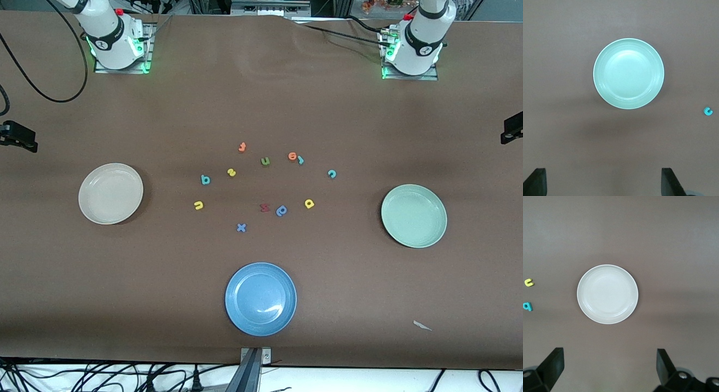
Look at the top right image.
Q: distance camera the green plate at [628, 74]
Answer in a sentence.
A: The green plate at [628, 74] has a depth from the camera of 0.562 meters.
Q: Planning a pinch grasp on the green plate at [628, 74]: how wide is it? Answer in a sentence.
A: In reality, the green plate at [628, 74] is 0.197 meters wide.
